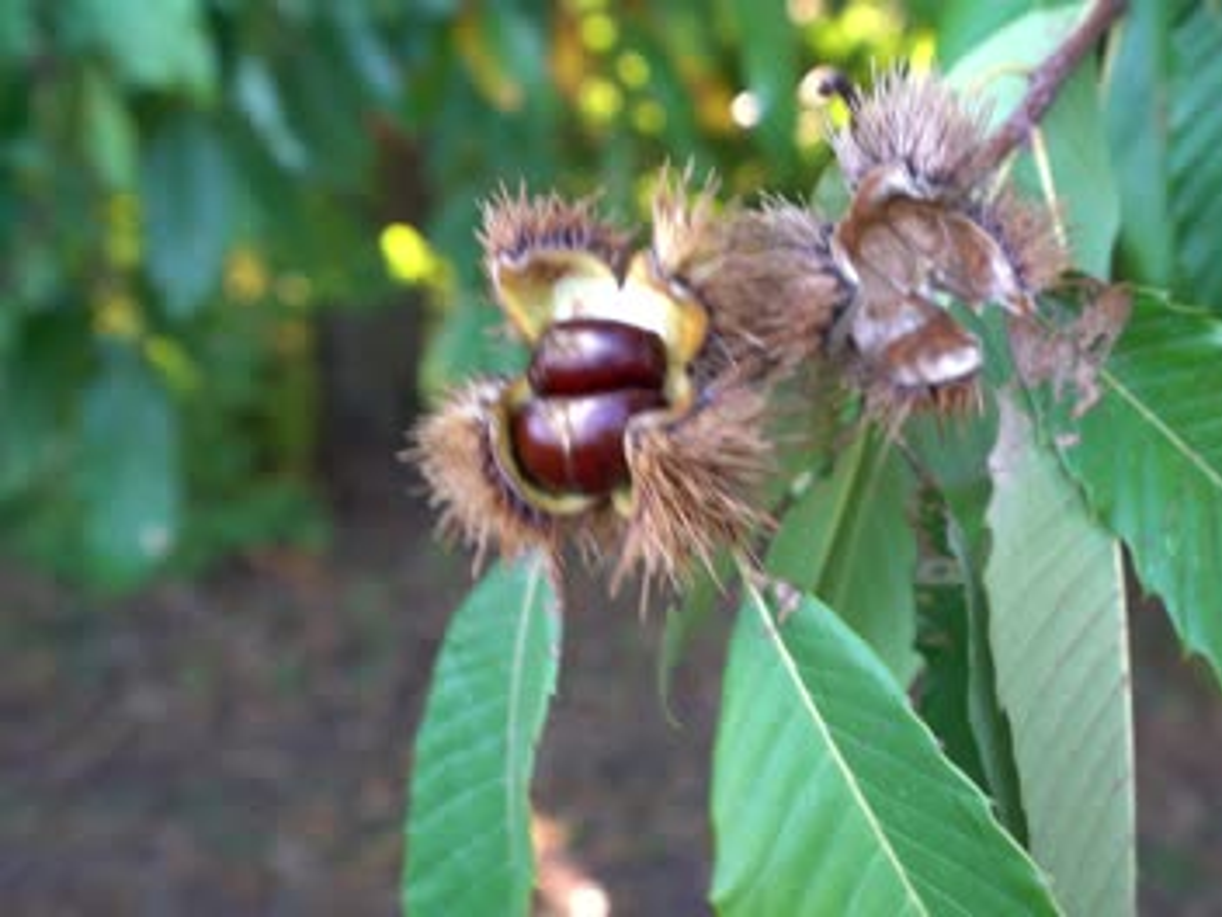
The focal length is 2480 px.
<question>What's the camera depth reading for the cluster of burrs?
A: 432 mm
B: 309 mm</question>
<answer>A</answer>
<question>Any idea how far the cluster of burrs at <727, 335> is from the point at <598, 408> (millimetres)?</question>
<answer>26 mm</answer>
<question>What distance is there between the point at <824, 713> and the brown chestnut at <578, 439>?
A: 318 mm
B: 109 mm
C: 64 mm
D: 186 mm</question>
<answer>C</answer>
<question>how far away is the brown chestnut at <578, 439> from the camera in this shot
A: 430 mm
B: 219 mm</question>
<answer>A</answer>
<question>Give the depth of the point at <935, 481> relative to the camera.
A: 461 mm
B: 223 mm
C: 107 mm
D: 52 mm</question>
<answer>A</answer>
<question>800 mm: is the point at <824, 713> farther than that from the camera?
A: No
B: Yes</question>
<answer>A</answer>
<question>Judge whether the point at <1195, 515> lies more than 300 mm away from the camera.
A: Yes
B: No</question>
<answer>A</answer>
